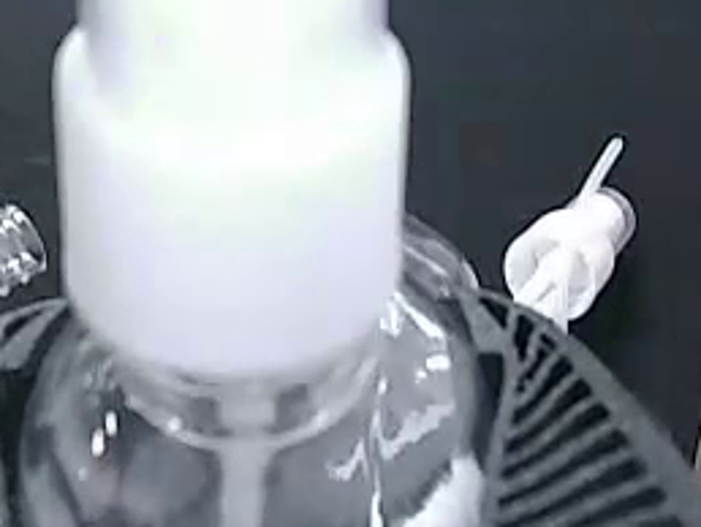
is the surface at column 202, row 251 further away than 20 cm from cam Nope
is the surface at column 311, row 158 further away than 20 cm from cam Nope
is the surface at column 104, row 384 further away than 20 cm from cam Nope
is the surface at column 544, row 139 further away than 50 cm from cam Nope
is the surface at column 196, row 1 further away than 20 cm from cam Nope
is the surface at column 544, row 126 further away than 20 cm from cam Yep
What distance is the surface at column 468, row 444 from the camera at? Roughly 11 cm
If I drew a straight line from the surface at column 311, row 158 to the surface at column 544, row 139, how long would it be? Roughly 25 cm
